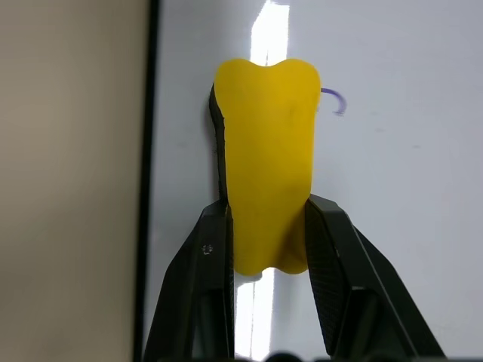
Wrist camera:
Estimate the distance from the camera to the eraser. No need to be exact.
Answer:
About 3 inches
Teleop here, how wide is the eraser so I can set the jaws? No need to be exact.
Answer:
About 1 inch
